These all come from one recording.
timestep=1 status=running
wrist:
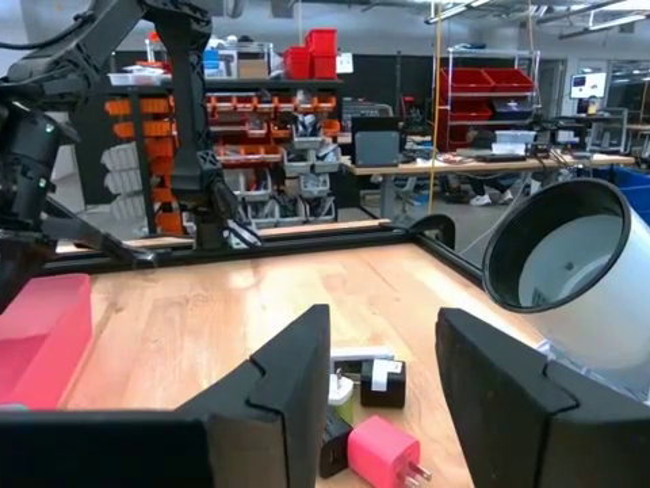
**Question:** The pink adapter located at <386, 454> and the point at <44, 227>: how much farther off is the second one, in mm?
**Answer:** Around 165 millimetres.

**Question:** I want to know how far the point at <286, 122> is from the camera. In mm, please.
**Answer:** Around 2294 millimetres.

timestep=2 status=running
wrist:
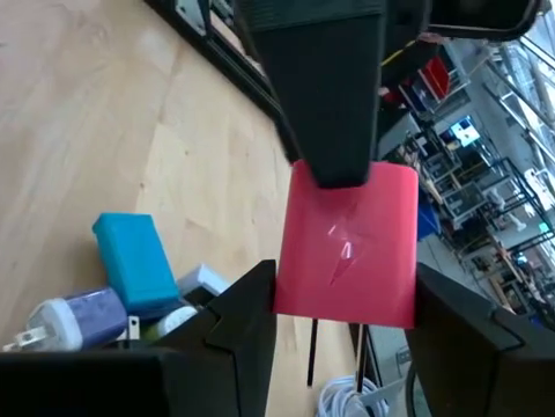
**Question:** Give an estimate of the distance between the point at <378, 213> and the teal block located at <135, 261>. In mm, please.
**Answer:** Around 186 millimetres.

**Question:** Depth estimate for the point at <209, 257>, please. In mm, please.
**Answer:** Around 328 millimetres.

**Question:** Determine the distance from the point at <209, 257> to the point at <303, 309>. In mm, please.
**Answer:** Around 256 millimetres.

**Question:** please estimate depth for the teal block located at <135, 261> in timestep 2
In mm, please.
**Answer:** Around 230 millimetres.

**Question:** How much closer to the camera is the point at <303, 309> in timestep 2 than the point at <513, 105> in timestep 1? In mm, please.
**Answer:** 4180 millimetres.

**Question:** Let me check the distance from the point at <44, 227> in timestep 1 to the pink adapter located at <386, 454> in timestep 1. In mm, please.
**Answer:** Around 391 millimetres.

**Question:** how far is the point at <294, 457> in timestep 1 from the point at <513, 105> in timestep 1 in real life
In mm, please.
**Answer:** Around 4806 millimetres.

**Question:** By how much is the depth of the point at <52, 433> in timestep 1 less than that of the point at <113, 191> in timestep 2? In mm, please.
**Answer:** 250 millimetres.

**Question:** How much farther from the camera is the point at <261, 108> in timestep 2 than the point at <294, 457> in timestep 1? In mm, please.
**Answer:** 538 millimetres.

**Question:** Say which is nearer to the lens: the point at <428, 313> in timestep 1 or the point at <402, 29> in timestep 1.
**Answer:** The point at <428, 313> in timestep 1.

